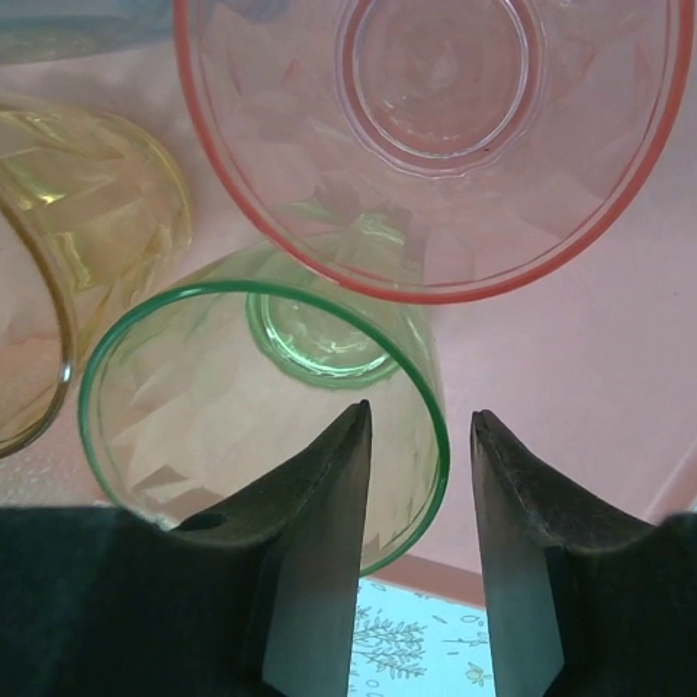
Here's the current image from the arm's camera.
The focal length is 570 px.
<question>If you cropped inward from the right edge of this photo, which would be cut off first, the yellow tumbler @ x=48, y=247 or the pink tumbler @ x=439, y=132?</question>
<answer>The pink tumbler</answer>
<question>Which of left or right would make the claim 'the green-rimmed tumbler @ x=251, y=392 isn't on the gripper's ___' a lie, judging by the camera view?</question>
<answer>Left</answer>
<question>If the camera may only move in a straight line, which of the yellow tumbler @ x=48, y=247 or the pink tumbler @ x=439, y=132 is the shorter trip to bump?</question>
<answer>The yellow tumbler</answer>
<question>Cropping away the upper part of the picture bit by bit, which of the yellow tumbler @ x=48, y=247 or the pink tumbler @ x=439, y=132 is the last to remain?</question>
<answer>The yellow tumbler</answer>
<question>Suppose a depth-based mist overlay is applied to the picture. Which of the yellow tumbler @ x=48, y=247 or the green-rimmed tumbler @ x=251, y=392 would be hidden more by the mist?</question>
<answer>The green-rimmed tumbler</answer>
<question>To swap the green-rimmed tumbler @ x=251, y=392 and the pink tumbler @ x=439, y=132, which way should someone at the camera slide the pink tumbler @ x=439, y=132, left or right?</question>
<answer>Left</answer>
